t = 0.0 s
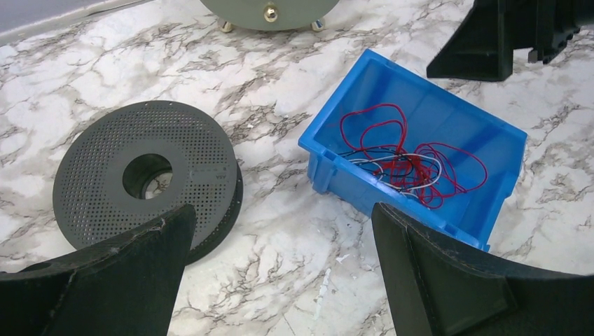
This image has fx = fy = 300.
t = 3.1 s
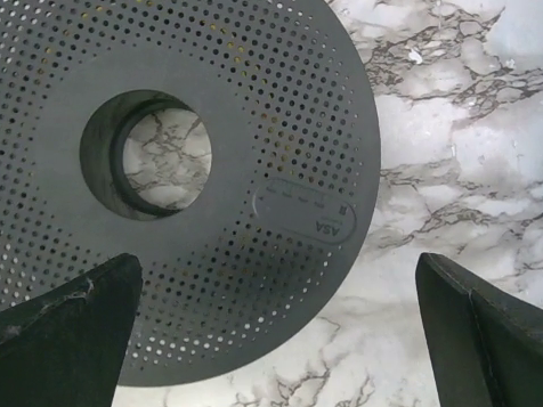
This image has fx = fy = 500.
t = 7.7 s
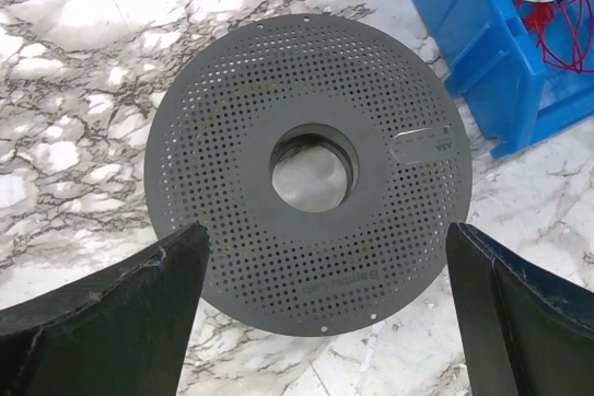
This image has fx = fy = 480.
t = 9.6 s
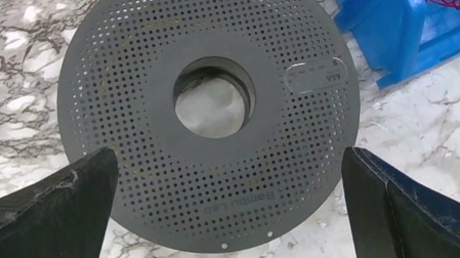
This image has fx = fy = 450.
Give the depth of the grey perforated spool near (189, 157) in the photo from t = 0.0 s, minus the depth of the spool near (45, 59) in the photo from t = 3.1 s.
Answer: 14.6 centimeters
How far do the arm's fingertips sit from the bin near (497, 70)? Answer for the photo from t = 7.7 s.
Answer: 19.9 centimeters
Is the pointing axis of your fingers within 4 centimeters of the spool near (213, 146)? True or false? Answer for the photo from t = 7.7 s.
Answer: False
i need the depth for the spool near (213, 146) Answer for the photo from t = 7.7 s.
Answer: 28.2 centimeters
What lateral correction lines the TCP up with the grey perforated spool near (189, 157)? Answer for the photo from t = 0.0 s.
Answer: Left: 11.8 centimeters
